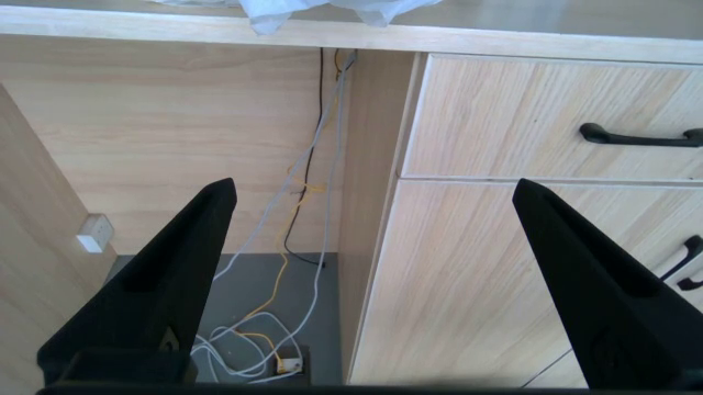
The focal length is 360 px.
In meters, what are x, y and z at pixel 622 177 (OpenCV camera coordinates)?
(0.270, -0.038, 0.374)

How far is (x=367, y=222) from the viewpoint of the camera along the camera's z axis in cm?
51.5

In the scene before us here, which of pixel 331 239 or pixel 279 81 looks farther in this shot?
pixel 331 239

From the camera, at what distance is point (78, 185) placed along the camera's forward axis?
0.968 meters

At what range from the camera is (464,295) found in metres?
0.545

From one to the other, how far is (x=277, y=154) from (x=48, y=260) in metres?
0.613

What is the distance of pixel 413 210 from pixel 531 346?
47.7 cm

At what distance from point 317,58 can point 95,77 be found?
1.549 feet

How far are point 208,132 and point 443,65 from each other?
73.9 centimetres

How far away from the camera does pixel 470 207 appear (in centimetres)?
39.7

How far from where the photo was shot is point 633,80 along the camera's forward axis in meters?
0.292

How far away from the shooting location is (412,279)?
1.642 feet

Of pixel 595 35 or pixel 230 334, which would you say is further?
pixel 230 334

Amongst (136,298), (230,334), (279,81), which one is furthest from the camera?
(230,334)

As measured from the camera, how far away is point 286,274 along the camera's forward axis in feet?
3.863

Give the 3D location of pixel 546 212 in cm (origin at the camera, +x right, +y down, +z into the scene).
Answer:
(5.8, 0.0, 11.3)

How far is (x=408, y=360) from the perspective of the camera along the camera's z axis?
28.44 inches

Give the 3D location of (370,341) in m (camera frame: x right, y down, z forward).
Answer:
(0.027, 0.226, 0.650)

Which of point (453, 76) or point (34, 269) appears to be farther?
point (34, 269)

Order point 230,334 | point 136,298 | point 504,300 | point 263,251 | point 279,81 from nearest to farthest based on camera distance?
point 136,298 < point 504,300 < point 279,81 < point 230,334 < point 263,251

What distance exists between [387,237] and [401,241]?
2.0 cm

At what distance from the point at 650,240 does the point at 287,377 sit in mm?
882

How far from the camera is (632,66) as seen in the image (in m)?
0.282
